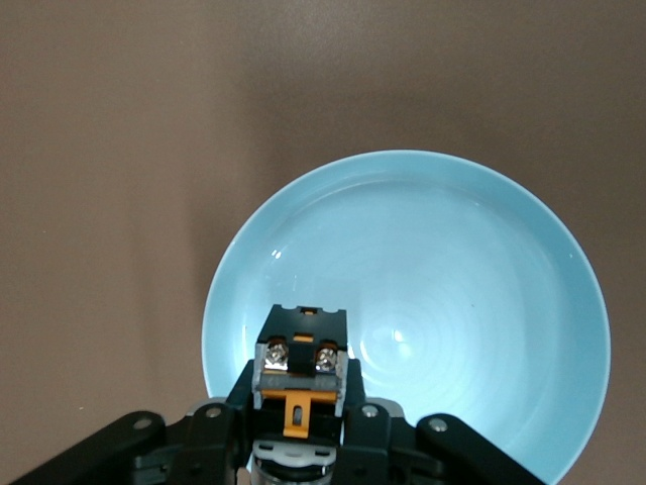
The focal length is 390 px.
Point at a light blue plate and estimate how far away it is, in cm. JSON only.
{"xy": [467, 290], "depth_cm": 19.0}
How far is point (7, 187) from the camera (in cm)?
21.1
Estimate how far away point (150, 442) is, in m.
0.105
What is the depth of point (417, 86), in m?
0.190
